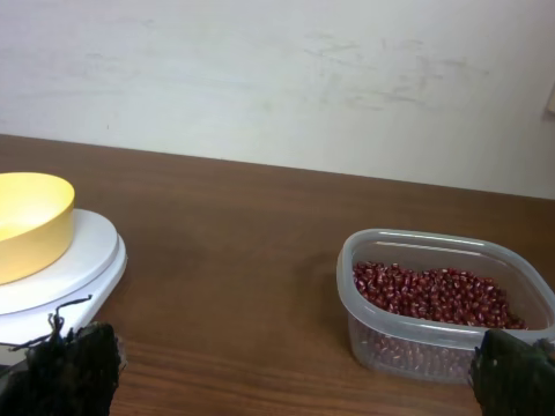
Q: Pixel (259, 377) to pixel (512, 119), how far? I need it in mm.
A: 526
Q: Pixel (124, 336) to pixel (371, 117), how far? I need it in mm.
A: 451
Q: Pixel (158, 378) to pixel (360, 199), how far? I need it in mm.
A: 367
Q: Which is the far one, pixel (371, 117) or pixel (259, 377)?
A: pixel (371, 117)
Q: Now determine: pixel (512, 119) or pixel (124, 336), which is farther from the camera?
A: pixel (512, 119)
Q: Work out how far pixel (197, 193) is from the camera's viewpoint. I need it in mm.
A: 534
